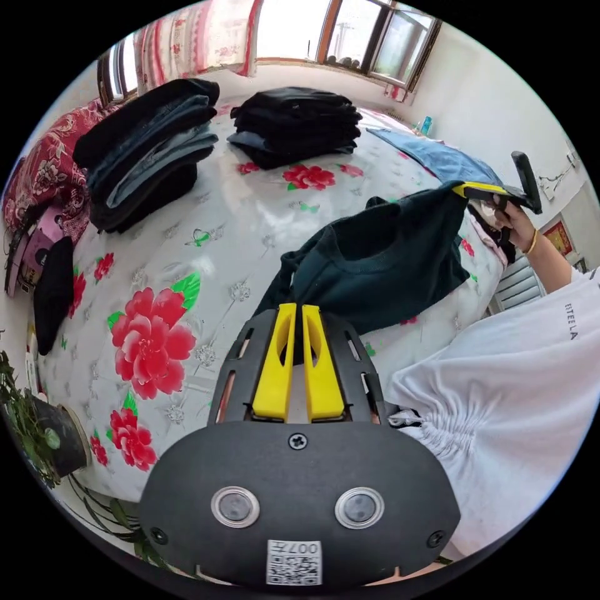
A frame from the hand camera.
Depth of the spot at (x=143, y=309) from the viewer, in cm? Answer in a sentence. In this image, the depth of the spot at (x=143, y=309) is roughly 28.1 cm.
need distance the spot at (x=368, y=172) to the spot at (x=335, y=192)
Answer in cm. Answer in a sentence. Taking depth into account, the spot at (x=368, y=172) and the spot at (x=335, y=192) are 23.4 cm apart.
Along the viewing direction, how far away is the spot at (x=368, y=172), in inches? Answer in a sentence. The spot at (x=368, y=172) has a depth from the camera of 20.6 in.
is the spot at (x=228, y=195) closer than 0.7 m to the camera yes
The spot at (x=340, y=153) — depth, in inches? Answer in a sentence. The depth of the spot at (x=340, y=153) is 21.7 in.
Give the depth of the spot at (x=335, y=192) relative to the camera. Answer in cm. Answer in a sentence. The distance from the camera to the spot at (x=335, y=192) is 45.2 cm.
